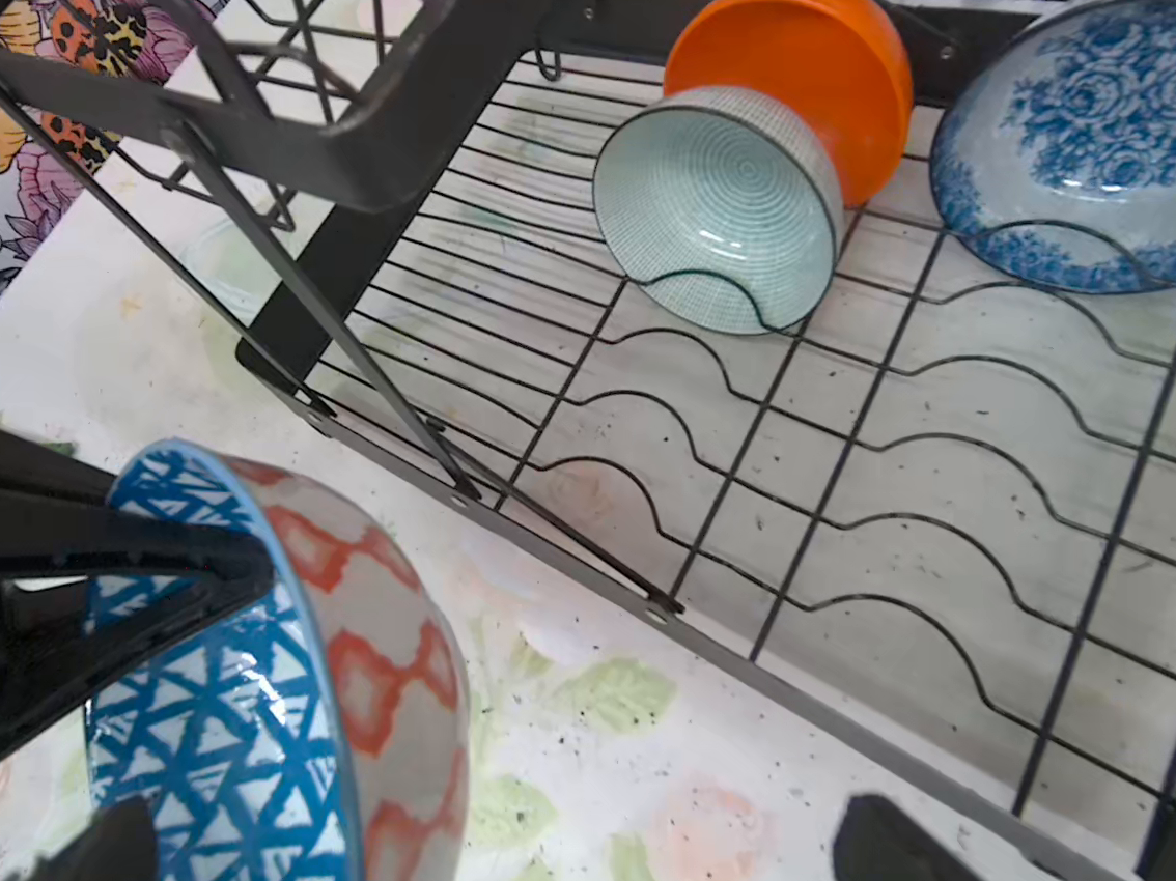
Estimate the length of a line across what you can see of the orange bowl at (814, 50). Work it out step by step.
Real size ≈ 9.8 cm
Edge pixels: (705, 6), (907, 132)
Size in pixels = √((907 − 705)² + (132 − 6)²) = 238 px
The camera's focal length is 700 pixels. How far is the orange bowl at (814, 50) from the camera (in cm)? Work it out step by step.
Distance = focal length × real size ÷ size in pixels = 700 × 9.8 ÷ 238 = 28.8 cm
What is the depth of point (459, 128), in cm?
12.6
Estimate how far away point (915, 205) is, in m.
0.331
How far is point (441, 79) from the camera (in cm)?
12.0
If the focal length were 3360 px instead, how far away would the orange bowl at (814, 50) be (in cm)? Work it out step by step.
Distance = focal length × real size ÷ size in pixels = 3360 × 9.8 ÷ 238 = 138.4 cm
